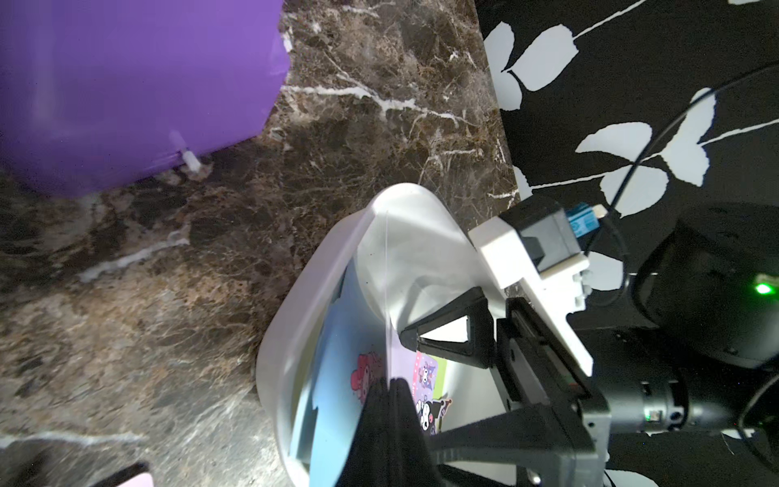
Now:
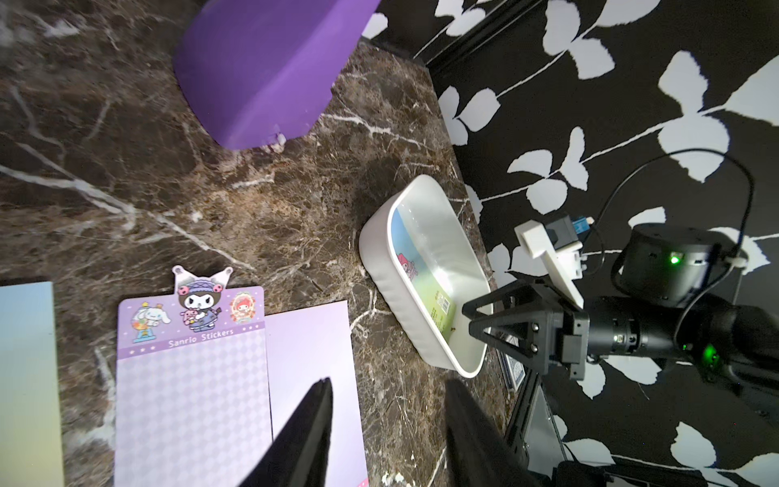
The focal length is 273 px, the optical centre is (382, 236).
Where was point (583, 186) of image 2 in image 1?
[696, 180]
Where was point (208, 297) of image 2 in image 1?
out of view
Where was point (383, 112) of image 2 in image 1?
[403, 72]
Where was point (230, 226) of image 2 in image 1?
[76, 369]
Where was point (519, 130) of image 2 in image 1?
[603, 91]
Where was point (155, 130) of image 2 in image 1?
out of view
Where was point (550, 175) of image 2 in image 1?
[644, 161]
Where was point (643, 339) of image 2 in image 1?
moved
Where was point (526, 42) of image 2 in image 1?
out of view
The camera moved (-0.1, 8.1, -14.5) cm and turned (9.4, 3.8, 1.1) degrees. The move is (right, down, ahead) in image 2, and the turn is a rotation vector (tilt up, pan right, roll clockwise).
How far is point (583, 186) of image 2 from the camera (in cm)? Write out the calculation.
In image 1: (696, 180)
Lens distortion: small
With the camera's turn undone = (696, 180) rotated by (-9.4, -3.8, -1.1) degrees = (651, 222)
Disparity in x = 651 - 583 = 68 px
Pixels from centre = 651 - 382 = 269 px
Depth = (focal length × move right - pixels from centre × move ahead) / disparity = (273 × (-0.1) - 269 × (-14.5)) / 68 = (-27.3 - (-3900.5)) / 68 = 3873.2 / 68 = 57.0 cm
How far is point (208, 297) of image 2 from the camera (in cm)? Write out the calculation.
In image 1: out of view, so can't triangulate
Depth ≈ 21.6 cm
